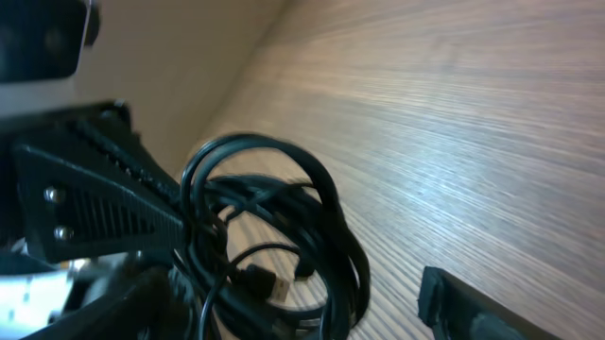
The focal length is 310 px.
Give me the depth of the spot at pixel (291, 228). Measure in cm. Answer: Roughly 11.8 centimeters
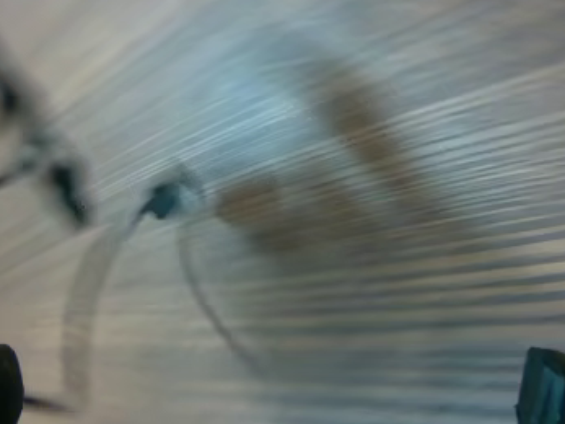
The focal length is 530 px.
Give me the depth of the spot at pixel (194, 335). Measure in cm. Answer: Roughly 25.2 centimeters
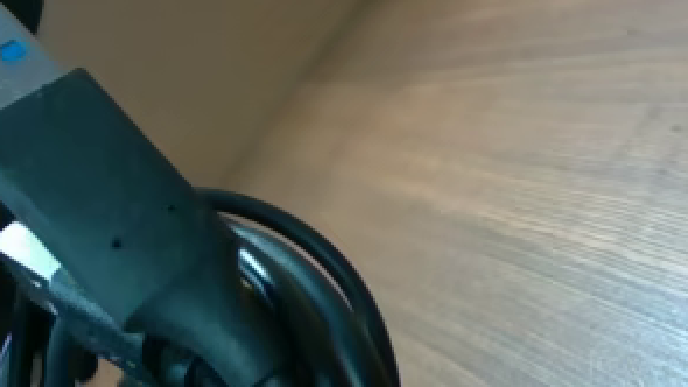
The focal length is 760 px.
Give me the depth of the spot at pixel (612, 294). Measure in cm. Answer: Roughly 35.7 centimeters
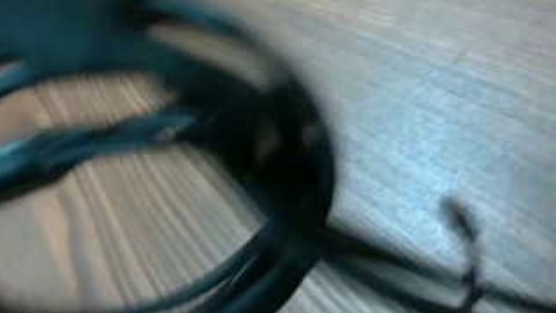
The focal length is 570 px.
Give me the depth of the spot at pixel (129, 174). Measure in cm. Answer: Roughly 45.0 centimeters
